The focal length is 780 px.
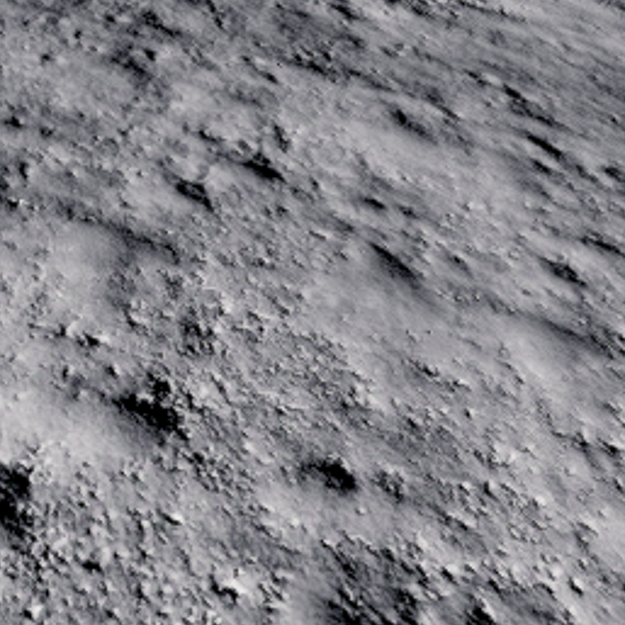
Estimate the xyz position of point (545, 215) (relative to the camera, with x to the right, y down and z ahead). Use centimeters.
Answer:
(296, -124, 943)

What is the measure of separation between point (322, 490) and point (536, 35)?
1482 centimetres

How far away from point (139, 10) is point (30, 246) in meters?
7.87

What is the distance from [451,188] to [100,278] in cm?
460

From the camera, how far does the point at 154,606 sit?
4.61 meters

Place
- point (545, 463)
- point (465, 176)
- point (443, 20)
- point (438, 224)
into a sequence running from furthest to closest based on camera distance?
point (443, 20) > point (465, 176) > point (438, 224) > point (545, 463)

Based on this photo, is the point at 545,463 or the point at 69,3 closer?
the point at 545,463

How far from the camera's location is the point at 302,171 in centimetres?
925

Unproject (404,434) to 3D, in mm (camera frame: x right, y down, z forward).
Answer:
(724, 872, 5958)

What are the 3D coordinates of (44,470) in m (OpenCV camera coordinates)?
(-1.60, 0.92, 5.22)

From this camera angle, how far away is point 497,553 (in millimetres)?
5212

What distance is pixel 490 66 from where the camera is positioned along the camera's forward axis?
14334 mm

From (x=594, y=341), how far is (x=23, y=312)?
5.04 metres

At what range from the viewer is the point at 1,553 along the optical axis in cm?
474

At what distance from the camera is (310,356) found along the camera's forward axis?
651cm

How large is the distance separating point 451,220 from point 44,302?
14.8ft

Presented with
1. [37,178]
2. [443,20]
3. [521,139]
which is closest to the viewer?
[37,178]

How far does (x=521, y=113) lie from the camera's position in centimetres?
1245

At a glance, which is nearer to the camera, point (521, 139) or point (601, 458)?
point (601, 458)

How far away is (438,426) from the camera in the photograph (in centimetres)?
608

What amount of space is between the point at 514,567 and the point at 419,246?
154 inches

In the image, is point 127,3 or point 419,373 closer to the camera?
point 419,373

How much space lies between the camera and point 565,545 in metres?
5.34
